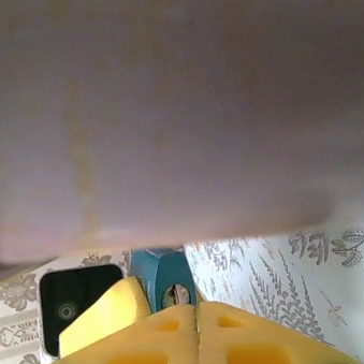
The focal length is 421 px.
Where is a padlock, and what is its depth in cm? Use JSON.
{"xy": [154, 273], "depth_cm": 11.1}
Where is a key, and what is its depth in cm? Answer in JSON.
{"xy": [180, 294], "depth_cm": 11.0}
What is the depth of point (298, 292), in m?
0.23
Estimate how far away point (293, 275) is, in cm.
23.2
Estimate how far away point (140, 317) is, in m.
0.11
